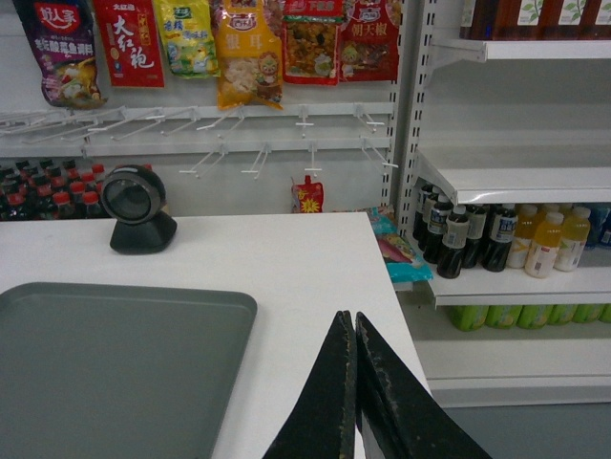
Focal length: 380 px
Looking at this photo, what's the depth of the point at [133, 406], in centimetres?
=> 36.2 cm, roughly.
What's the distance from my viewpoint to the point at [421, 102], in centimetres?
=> The camera is 107.8 cm from the point at [421, 102].
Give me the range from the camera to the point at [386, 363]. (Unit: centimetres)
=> Approximately 7.9 cm.
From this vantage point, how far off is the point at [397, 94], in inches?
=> Its depth is about 41.9 in.
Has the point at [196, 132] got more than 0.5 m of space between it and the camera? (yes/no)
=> Yes
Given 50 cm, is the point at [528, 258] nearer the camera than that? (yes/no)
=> No
